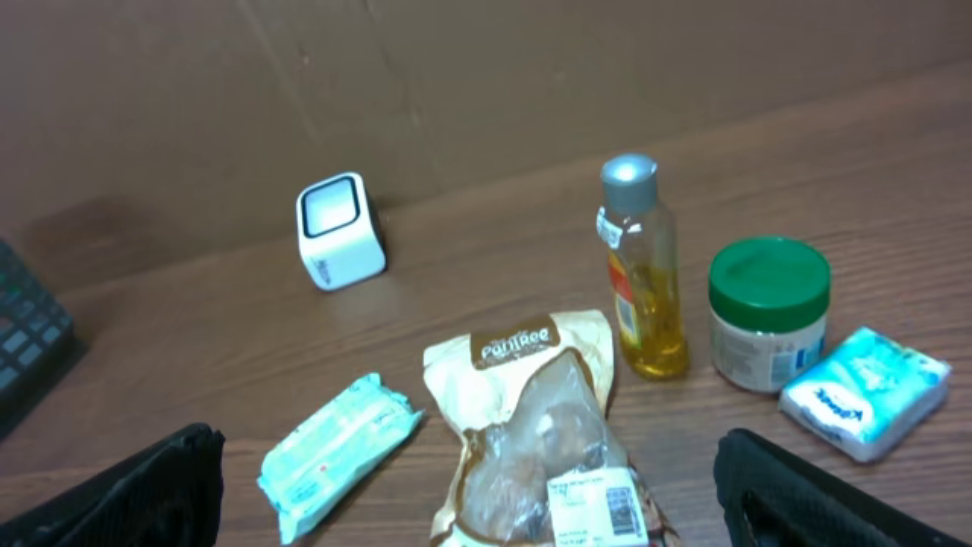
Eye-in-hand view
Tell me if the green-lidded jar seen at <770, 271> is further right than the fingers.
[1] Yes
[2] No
[1] Yes
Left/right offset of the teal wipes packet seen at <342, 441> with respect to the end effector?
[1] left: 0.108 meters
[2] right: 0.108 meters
[1] left: 0.108 meters
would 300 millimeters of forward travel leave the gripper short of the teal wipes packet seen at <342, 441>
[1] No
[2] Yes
[1] No
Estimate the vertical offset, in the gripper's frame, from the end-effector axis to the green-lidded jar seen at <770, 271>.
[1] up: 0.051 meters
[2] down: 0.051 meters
[2] down: 0.051 meters
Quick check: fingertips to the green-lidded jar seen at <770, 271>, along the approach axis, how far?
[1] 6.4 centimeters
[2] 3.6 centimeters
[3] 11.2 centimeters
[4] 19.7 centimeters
[4] 19.7 centimeters
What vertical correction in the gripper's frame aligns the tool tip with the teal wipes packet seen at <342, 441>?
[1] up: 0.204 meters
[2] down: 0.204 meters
[2] down: 0.204 meters
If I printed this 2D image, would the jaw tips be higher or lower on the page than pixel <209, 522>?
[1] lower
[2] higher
[2] higher
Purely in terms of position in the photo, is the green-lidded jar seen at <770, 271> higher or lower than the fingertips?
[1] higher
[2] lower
[1] higher
